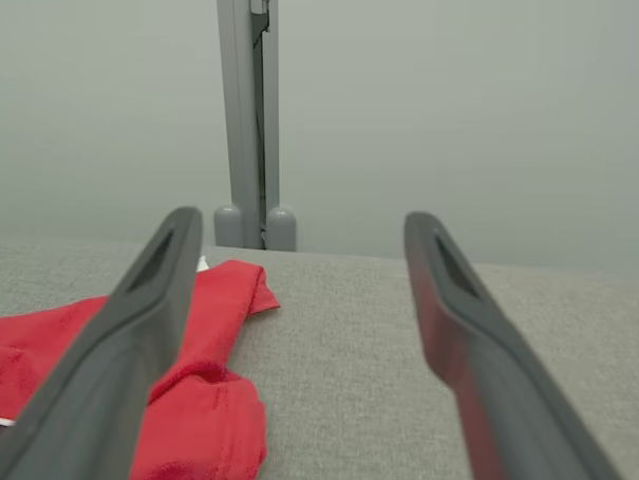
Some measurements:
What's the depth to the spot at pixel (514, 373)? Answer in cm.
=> 7.0 centimetres
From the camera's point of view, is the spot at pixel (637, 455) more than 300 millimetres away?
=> no
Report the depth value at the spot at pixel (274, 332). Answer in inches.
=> 12.0 inches
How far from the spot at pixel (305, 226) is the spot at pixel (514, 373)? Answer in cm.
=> 61.6 centimetres
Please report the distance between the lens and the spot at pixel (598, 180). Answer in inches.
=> 23.7 inches
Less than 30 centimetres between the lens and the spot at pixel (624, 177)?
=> no
